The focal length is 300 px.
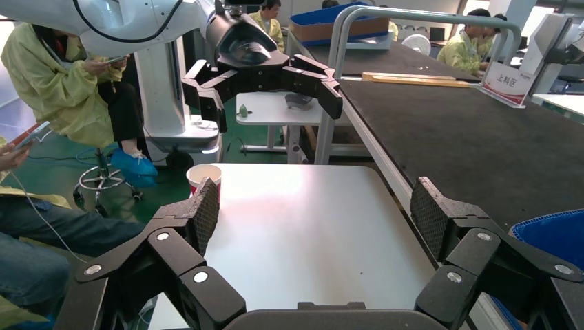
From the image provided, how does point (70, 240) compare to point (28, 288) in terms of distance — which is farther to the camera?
point (70, 240)

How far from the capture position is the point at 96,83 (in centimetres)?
162.4

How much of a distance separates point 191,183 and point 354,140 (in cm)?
83.7

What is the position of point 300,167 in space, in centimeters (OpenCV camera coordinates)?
(2.2, -0.3, 102.7)

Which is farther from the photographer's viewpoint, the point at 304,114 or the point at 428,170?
the point at 304,114

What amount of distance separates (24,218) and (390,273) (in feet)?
4.992

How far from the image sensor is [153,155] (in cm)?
232.9

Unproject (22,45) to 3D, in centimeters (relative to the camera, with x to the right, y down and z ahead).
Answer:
(-133.8, -60.5, 146.8)

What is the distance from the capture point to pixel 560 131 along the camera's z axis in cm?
80.9

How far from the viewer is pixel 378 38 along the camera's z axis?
171.9cm

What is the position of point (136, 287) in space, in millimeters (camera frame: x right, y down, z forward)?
(-50, 38, 94)

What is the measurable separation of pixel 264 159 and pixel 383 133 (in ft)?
6.099

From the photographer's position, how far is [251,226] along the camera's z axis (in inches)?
30.54

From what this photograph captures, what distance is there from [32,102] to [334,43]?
5.404 feet

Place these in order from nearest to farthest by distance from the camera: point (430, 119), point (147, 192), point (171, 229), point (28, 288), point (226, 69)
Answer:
point (171, 229) → point (226, 69) → point (430, 119) → point (28, 288) → point (147, 192)

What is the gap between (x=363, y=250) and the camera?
72.6 centimetres

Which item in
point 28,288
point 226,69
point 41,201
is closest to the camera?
point 226,69

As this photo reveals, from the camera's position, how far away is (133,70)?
6.739 ft

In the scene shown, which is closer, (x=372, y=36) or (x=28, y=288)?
(x=28, y=288)

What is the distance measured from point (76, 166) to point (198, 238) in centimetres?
290.7

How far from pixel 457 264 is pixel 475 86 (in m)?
1.284

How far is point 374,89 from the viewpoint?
1.042 m

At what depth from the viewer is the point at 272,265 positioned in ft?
2.210
